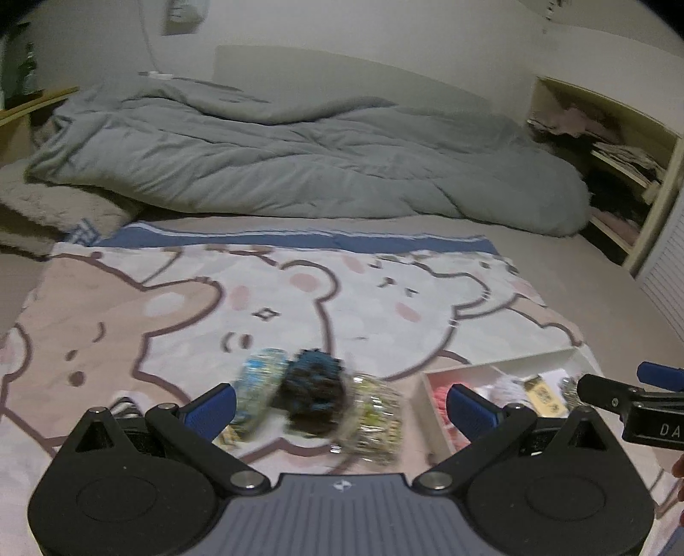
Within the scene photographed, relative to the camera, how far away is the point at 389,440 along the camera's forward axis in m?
0.302

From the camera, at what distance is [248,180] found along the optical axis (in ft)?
2.114

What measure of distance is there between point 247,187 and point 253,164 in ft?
0.238

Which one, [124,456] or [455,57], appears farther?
[455,57]

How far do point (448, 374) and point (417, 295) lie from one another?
0.204m

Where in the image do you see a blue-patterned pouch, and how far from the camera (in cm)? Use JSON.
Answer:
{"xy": [258, 385], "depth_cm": 28.0}

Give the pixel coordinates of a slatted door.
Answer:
(666, 274)

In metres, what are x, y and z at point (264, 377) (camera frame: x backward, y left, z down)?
(-0.285, 0.071, 0.059)

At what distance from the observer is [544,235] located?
3.045ft

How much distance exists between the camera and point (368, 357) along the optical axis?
421 millimetres

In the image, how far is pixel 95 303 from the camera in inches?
15.25

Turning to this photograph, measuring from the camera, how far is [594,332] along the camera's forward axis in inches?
22.70

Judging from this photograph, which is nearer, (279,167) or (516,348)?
(516,348)

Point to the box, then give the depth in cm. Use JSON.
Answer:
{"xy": [431, 409], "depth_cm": 32.5}

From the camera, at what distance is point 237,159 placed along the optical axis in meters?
0.645

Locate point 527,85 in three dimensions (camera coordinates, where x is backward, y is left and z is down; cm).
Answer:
(-105.4, -90.3, -110.0)

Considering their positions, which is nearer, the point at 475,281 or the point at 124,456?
the point at 124,456

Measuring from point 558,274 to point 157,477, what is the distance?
37.23 inches

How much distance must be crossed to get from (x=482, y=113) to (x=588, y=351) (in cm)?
100.4

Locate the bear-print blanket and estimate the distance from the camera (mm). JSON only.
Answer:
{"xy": [299, 299], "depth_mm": 475}

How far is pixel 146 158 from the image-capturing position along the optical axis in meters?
0.518
